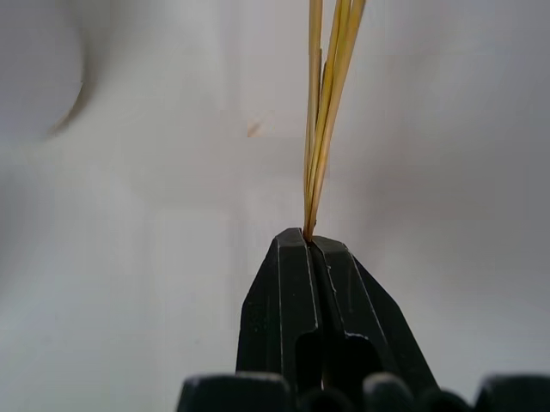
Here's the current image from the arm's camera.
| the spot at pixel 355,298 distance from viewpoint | 6.6 cm |
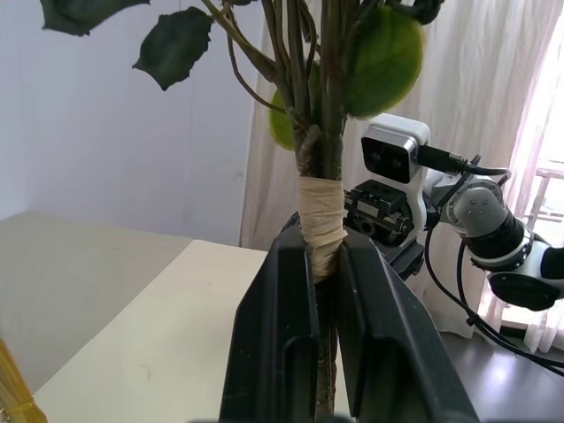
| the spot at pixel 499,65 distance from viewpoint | 115.2 cm |
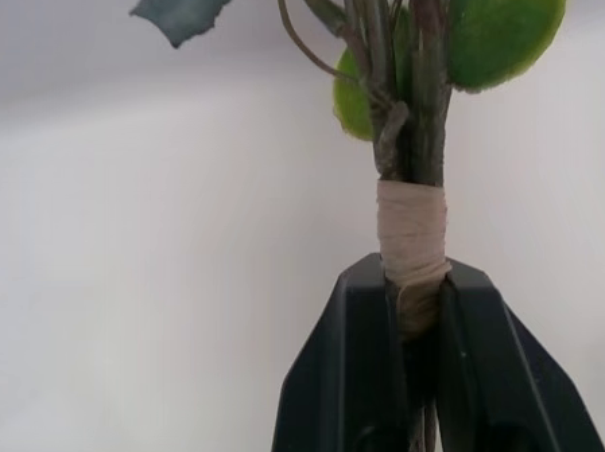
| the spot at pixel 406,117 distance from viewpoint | 8.3 cm |
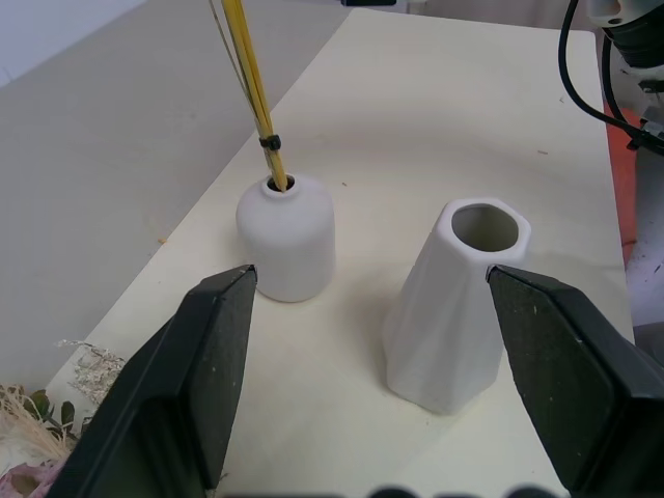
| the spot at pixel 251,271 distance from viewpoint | 9.7 cm |
